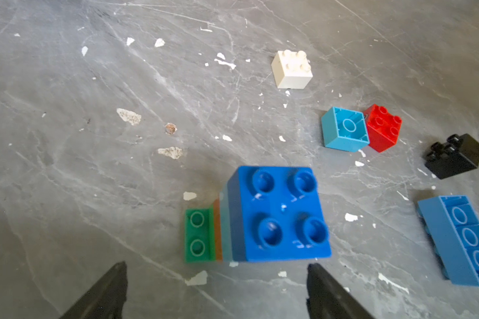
The blue brick at pixel (343, 125) sideways from the fingers: how far?
[a] 12.0 centimetres right [b] 12.0 centimetres left
Answer: [a] 12.0 centimetres right
Approach-axis distance from fingertips to the blue brick at pixel (343, 125), please.
[a] 7.2 centimetres [b] 12.7 centimetres
Answer: [b] 12.7 centimetres
In its own camera frame, must the tool tip rise or drop to point straight at the blue brick at pixel (343, 125)?
[a] down [b] up
Answer: [b] up
